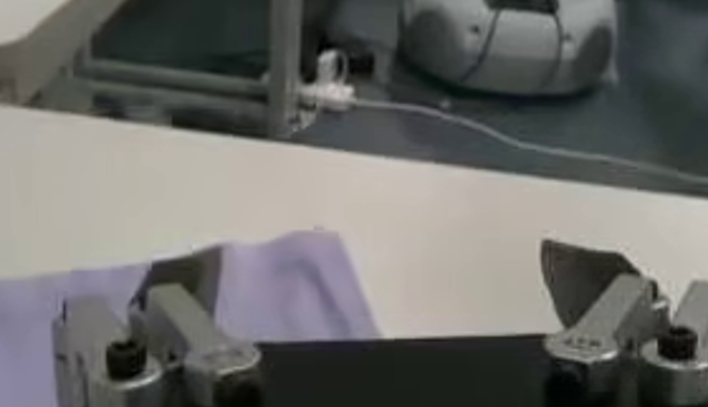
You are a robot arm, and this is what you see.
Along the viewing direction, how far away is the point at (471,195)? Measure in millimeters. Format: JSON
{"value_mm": 401}
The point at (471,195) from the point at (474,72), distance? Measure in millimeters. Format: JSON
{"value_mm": 1666}
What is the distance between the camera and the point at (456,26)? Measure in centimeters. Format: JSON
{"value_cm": 200.4}
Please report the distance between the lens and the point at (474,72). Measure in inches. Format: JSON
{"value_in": 79.5}
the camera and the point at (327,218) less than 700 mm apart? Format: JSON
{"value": true}
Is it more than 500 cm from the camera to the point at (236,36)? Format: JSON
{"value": false}
